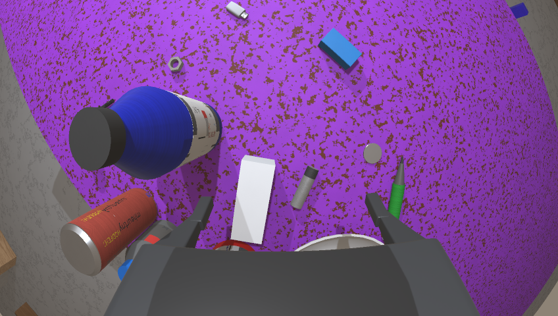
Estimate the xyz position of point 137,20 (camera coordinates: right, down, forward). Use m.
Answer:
(-0.189, -0.184, 0.238)

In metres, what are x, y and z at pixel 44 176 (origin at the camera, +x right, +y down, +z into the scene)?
(-1.334, 0.103, 0.870)

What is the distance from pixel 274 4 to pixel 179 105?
19.3 cm

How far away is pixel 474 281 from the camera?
328 millimetres

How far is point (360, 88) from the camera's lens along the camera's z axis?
0.265 meters

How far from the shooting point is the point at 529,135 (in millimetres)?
289

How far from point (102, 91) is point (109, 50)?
58mm

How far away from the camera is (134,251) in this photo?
0.200 m

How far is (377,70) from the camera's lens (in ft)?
0.862

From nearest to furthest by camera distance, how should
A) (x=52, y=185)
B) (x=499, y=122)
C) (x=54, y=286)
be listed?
1. (x=499, y=122)
2. (x=52, y=185)
3. (x=54, y=286)

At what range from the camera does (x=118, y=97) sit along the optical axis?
25.2 cm

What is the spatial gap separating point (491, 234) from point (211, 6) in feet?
1.978

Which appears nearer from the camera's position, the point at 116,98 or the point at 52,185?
the point at 116,98

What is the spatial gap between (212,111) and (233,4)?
0.133 metres

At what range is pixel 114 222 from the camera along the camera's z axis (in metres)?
0.183

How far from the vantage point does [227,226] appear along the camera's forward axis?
0.282 m

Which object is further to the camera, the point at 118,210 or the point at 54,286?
the point at 54,286
